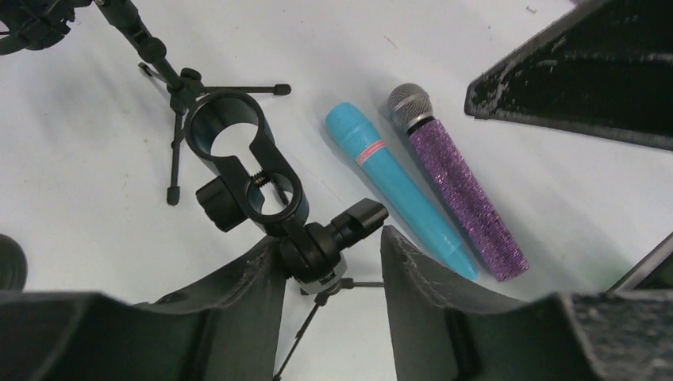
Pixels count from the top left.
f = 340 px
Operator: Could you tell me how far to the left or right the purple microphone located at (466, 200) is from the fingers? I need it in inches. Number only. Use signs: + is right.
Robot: 5.3
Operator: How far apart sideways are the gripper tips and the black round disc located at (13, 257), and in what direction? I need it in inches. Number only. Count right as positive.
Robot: -13.9
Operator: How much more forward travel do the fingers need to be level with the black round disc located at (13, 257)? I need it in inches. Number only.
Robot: 4.0
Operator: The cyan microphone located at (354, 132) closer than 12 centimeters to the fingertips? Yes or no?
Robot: No.
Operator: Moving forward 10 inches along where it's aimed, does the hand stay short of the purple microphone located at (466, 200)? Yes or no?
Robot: No.
